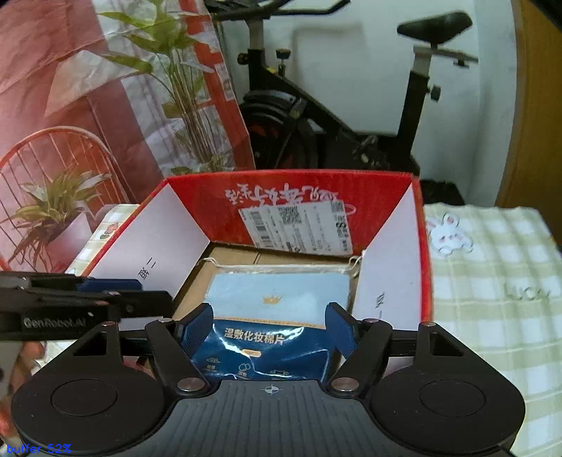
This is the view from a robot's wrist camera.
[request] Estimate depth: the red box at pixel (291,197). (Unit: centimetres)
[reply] 27.9 cm
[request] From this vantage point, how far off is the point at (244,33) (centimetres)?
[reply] 82.1 cm
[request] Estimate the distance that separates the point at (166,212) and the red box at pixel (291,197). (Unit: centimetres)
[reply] 16.6 cm
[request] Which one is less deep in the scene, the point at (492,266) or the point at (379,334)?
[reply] the point at (379,334)
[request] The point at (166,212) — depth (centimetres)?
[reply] 32.6 cm
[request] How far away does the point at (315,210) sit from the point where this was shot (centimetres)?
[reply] 27.9 cm
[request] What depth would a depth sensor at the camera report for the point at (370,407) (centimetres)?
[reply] 4.8 cm
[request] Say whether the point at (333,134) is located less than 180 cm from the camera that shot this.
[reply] yep
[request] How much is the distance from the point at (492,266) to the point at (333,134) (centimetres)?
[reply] 76.9 cm
